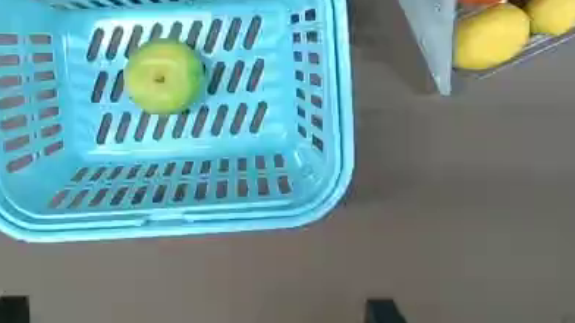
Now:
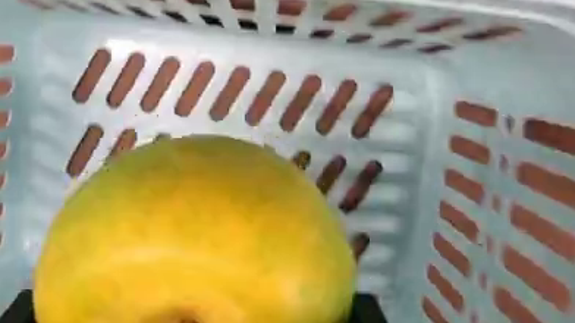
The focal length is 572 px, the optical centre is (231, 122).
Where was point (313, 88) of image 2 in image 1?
[218, 26]
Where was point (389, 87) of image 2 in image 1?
[258, 17]
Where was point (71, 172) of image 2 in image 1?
[94, 100]
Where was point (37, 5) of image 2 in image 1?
[65, 9]
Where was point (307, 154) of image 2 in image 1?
[222, 63]
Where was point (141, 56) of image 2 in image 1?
[120, 28]
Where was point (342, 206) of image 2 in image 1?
[248, 88]
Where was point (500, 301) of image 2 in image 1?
[313, 100]
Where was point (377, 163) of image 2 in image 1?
[261, 60]
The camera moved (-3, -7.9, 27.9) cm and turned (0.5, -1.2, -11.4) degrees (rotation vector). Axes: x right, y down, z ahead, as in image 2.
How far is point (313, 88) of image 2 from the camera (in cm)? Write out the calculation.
Match in image 1: (218, 26)
Lens distortion: small
Corrected for the turn = (218, 26) rotated by (-0.5, 1.2, 11.4) degrees = (249, 32)
Shift in x = 249 - 313 = -64 px
Pixels from centre = 249 - 231 = 18 px
Depth = (focal length * move right - pixels from centre * move ahead) / shift = (572 * (-3) - 18 * 27.9) / (-64) = (-1716 - 502.2) / (-64) = -2218.2 / (-64) = 34.7 cm
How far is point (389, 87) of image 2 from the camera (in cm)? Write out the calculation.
Match in image 1: (258, 17)
Lens distortion: small
Corrected for the turn = (258, 17) rotated by (-0.5, 1.2, 11.4) degrees = (290, 31)
Shift in x = 290 - 389 = -99 px
Pixels from centre = 290 - 231 = 59 px
Depth = (focal length * move right - pixels from centre * move ahead) / shift = (572 * (-3) - 59 * 27.9) / (-99) = (-1716 - 1646.1) / (-99) = -3362.1 / (-99) = 34.0 cm
